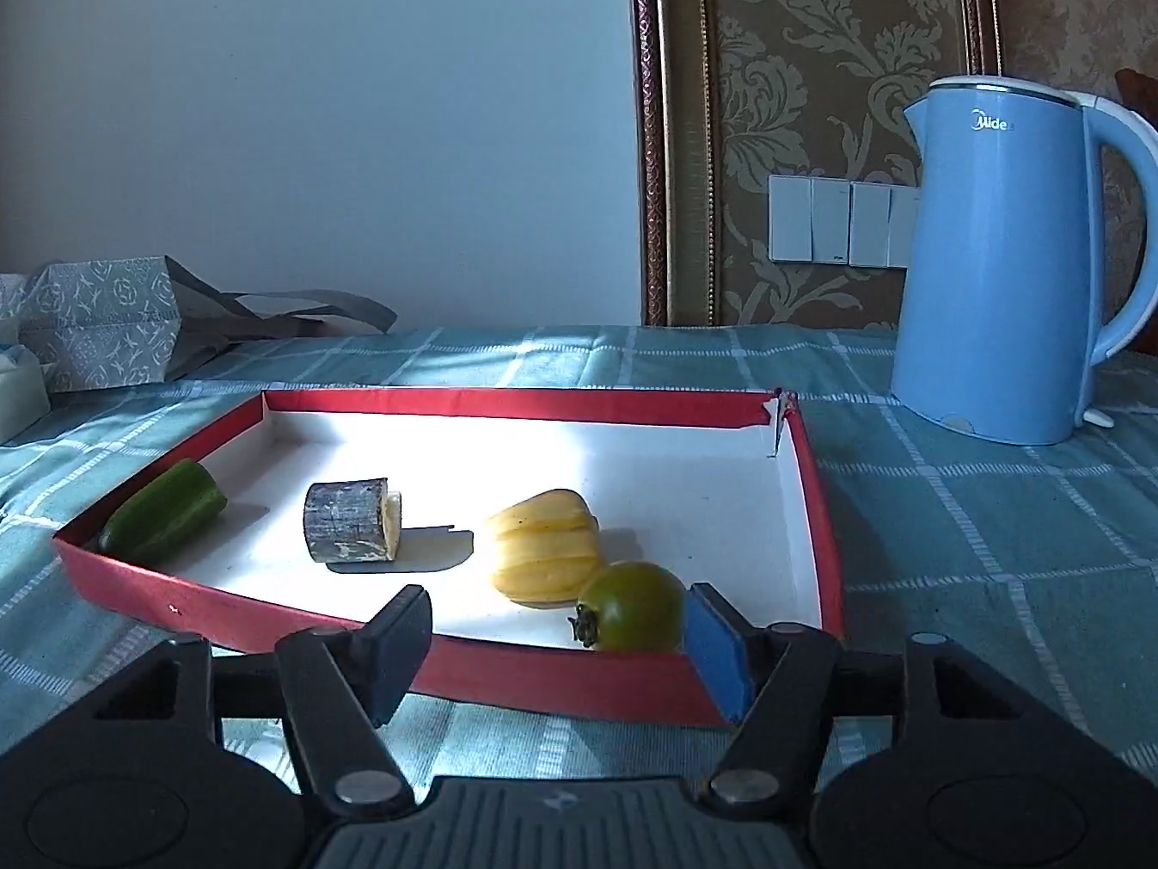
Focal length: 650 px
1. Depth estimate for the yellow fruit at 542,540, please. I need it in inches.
About 9.3 inches.
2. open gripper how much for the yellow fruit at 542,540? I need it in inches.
About 1.6 inches.
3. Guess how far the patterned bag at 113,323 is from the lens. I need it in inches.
About 19.8 inches.
